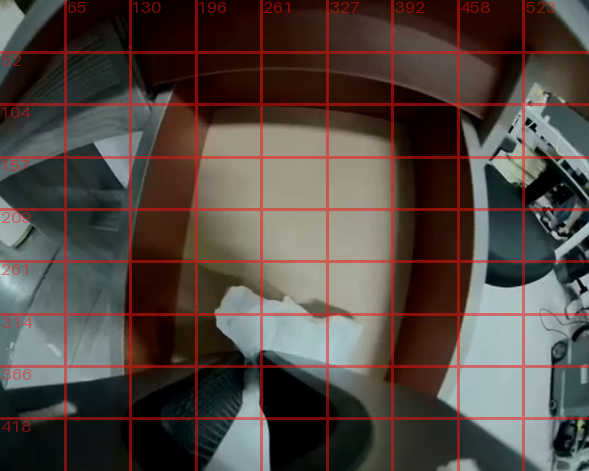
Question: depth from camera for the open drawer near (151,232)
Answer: 9.1 cm

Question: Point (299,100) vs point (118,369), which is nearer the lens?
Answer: point (118,369)

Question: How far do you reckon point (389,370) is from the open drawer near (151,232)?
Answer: 19.3 cm

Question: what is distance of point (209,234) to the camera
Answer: 13.1 cm

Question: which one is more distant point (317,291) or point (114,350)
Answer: point (317,291)

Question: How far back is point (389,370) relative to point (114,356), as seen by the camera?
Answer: 5.9 cm

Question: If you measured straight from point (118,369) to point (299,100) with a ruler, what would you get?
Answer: 22.3 cm

